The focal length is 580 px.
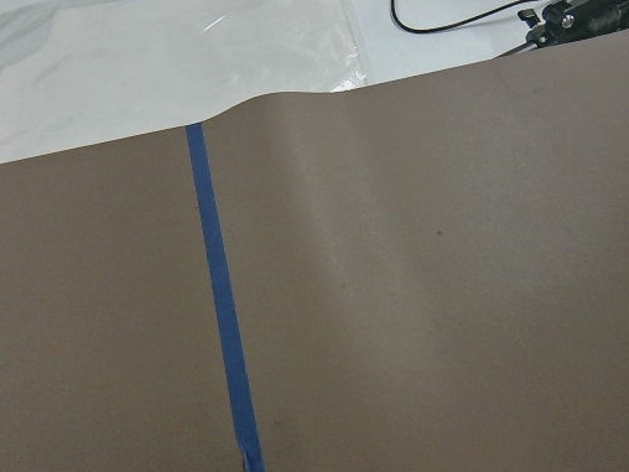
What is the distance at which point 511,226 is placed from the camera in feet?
1.026

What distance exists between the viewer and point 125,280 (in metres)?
0.313

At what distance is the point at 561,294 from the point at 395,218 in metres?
0.095

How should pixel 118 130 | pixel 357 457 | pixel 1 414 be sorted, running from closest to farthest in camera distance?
pixel 357 457 < pixel 1 414 < pixel 118 130

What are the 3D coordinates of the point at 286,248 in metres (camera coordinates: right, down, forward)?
(-0.015, 0.007, 0.316)

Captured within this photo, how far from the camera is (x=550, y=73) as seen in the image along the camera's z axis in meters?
0.366

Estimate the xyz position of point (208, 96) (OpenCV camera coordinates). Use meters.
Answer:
(-0.095, -0.126, 0.522)

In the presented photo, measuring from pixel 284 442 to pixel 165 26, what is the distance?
0.448m

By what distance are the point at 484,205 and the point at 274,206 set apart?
0.119m

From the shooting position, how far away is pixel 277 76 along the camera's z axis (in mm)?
530

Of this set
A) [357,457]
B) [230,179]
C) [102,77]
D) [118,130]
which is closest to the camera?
[357,457]

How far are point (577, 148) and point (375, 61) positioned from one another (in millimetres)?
247

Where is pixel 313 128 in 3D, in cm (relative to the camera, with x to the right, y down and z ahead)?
(0.0, -6.7, 35.6)

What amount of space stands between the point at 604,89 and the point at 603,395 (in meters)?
0.197

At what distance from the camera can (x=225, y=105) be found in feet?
1.691

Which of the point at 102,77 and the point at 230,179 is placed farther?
the point at 102,77

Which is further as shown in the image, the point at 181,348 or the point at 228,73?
the point at 228,73

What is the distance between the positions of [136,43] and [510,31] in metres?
0.360

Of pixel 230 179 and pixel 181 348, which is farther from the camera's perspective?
pixel 230 179

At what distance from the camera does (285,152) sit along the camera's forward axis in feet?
1.142

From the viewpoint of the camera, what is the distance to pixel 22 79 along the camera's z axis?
54.4 cm

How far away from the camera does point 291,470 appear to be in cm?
25.9

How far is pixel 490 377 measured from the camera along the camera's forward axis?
273 millimetres
